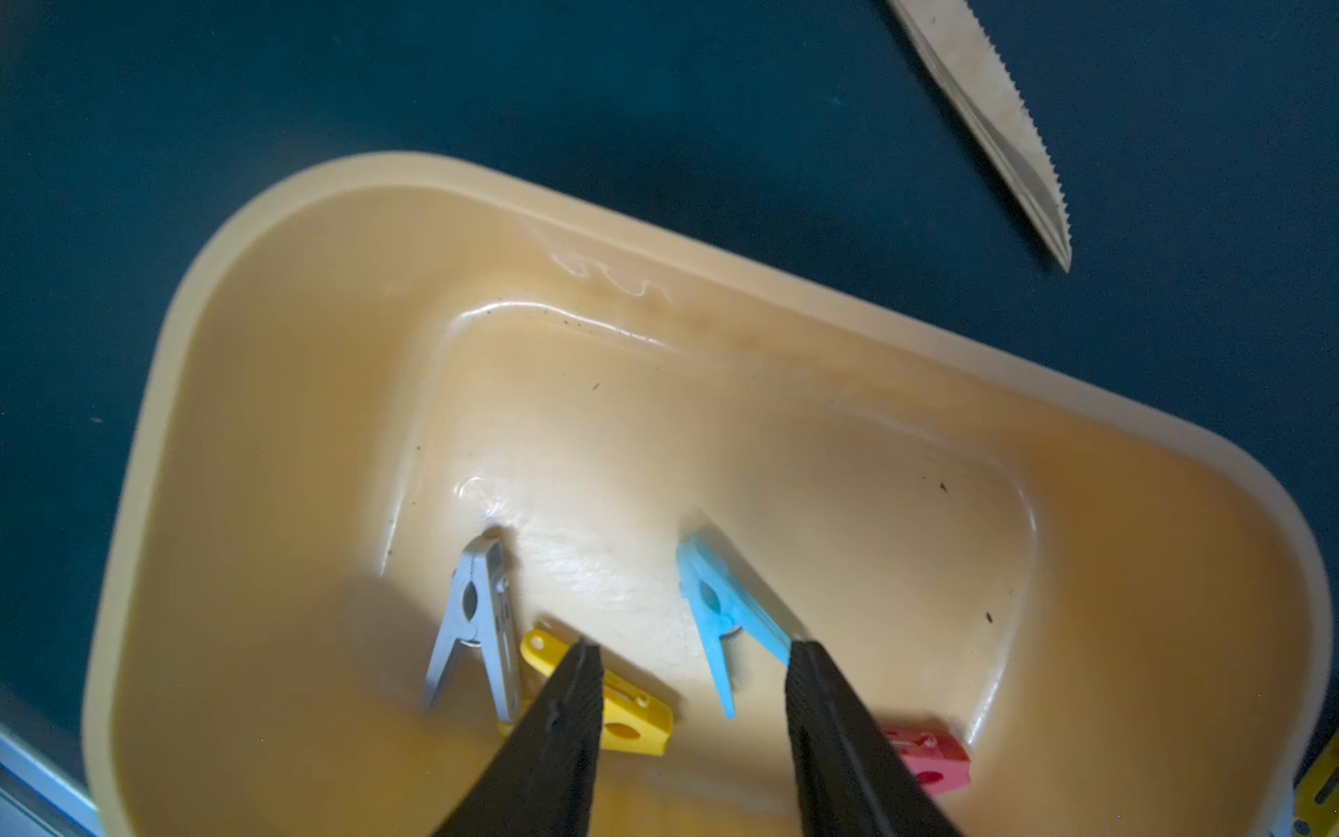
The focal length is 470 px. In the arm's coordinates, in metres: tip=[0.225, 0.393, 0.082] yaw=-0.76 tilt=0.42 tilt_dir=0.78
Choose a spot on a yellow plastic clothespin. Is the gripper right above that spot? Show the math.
Yellow plastic clothespin: at (639, 719)
Where the gripper would land: (688, 563)
Gap right in the picture: about -0.015 m
Gap up in the picture: about -0.046 m
Picture right, in the arm's axes = (cos(yaw), sin(yaw)) = (cos(-0.76), sin(-0.76)) = (0.725, -0.689)
Picture up, in the arm's axes = (-sin(yaw), cos(yaw)) = (0.689, 0.725)
Move = gap right * picture right + gap up * picture up = -0.015 * (0.725, -0.689) + (-0.046) * (0.689, 0.725) = (-0.043, -0.023) m
New position = tip + move = (0.225, 0.393) + (-0.043, -0.023) = (0.182, 0.370) m
Length of the move = sqrt((-0.043)^2 + (-0.023)^2) = 0.049 m
Lined up (within 0.02 m)? 0.049 >= 0.02, so no
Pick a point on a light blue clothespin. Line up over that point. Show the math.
Light blue clothespin: at (722, 605)
Where the gripper would land: (688, 563)
Gap right in the picture: about 0.012 m
Gap up in the picture: about -0.012 m
Picture right, in the arm's axes = (cos(yaw), sin(yaw)) = (cos(-0.76), sin(-0.76)) = (0.725, -0.689)
Picture up, in the arm's axes = (-sin(yaw), cos(yaw)) = (0.689, 0.725)
Move = gap right * picture right + gap up * picture up = 0.012 * (0.725, -0.689) + (-0.012) * (0.689, 0.725) = (0.000, -0.017) m
New position = tip + move = (0.225, 0.393) + (0.000, -0.017) = (0.225, 0.376) m
Length of the move = sqrt(0.000^2 + (-0.017)^2) = 0.017 m
Lined up before moving (within 0.02 m)? 0.017 < 0.02, so yes
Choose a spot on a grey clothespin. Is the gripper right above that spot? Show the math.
Grey clothespin: at (476, 623)
Where the gripper would land: (688, 563)
Gap right in the picture: about -0.068 m
Gap up in the picture: about -0.015 m
Picture right, in the arm's axes = (cos(yaw), sin(yaw)) = (cos(-0.76), sin(-0.76)) = (0.725, -0.689)
Picture up, in the arm's axes = (-sin(yaw), cos(yaw)) = (0.689, 0.725)
Move = gap right * picture right + gap up * picture up = -0.068 * (0.725, -0.689) + (-0.015) * (0.689, 0.725) = (-0.060, 0.036) m
New position = tip + move = (0.225, 0.393) + (-0.060, 0.036) = (0.165, 0.429) m
Length of the move = sqrt((-0.060)^2 + 0.036^2) = 0.070 m
Lined up (within 0.02 m)? 0.070 >= 0.02, so no
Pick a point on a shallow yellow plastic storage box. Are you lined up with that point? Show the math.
Shallow yellow plastic storage box: at (448, 356)
Where the gripper would land: (688, 563)
Gap right in the picture: about -0.081 m
Gap up in the picture: about 0.065 m
Picture right, in the arm's axes = (cos(yaw), sin(yaw)) = (cos(-0.76), sin(-0.76)) = (0.725, -0.689)
Picture up, in the arm's axes = (-sin(yaw), cos(yaw)) = (0.689, 0.725)
Move = gap right * picture right + gap up * picture up = -0.081 * (0.725, -0.689) + 0.065 * (0.689, 0.725) = (-0.014, 0.103) m
New position = tip + move = (0.225, 0.393) + (-0.014, 0.103) = (0.211, 0.496) m
Length of the move = sqrt((-0.014)^2 + 0.103^2) = 0.104 m
Lined up (within 0.02 m)? 0.104 >= 0.02, so no
